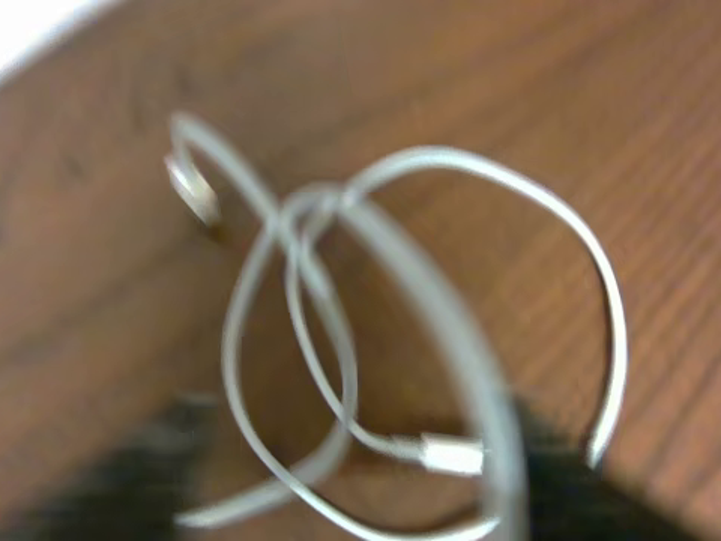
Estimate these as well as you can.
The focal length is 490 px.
In the comparison between point (110,432) and point (54,217), the closer to the camera is point (110,432).
The z-distance from the camera to point (126,105) is 18cm.
The distance separating point (256,166) and point (110,432) is roughly 10cm.
The range from the camera to point (164,142) is 18cm.
Judging by eye, point (278,32) is 19cm from the camera.
